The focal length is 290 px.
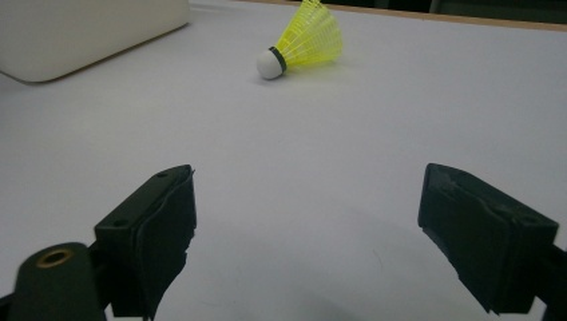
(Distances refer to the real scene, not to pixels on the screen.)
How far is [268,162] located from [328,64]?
160 mm

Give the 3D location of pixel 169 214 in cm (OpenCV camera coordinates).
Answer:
(-3.0, 1.4, 7.6)

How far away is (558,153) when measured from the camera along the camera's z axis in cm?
18.9

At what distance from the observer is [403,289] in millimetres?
131

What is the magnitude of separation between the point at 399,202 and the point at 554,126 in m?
0.14

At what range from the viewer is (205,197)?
0.18m

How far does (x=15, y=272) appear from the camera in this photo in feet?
0.47

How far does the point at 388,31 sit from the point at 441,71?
12.0 centimetres

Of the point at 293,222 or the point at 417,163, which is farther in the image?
the point at 417,163

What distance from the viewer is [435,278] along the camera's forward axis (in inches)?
5.24

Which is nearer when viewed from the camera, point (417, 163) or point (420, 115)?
point (417, 163)

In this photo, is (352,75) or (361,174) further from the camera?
(352,75)

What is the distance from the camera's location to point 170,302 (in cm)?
13.2

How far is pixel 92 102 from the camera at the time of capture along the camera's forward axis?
280 millimetres

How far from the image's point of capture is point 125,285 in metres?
0.07

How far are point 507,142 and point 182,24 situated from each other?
42.6cm

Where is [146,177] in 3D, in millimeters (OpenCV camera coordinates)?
(-93, 12, 197)
